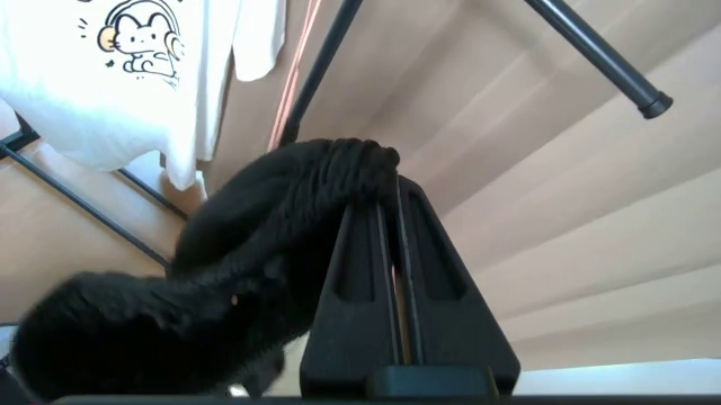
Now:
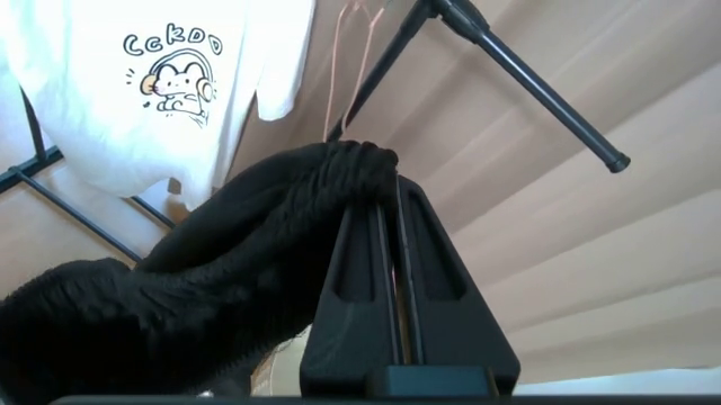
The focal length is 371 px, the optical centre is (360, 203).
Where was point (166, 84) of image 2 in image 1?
[129, 40]
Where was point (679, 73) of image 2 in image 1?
out of view
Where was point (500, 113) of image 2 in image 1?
[509, 61]
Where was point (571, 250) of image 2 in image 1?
[591, 224]
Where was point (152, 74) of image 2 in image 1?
[110, 26]
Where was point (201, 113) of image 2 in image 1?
[173, 74]
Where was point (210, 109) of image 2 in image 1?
[180, 68]
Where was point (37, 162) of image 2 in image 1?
[23, 136]
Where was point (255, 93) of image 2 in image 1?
[231, 50]
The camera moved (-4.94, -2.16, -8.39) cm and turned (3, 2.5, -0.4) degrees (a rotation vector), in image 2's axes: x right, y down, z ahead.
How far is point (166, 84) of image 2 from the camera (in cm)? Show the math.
Same point in image 1: (129, 40)
Lens distortion: small
With the camera's turn undone = (129, 40) rotated by (-3, -2.5, 0.4) degrees = (112, 57)
Disparity in x = 112 − 166 = -54 px
Pixels from centre = 112 − 360 = -248 px
Depth = (focal length × move right − pixels from centre × move ahead) / disparity = (371 × (-4.94) − (-248) × (-8.39)) / (-54) = (-1832.74 − 2080.72) / (-54) = -3913.46 / (-54) = 72.5 cm
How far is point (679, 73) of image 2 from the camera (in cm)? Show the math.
Same point in image 1: out of view, so can't triangulate
Depth by eye ≈ 51.5 cm
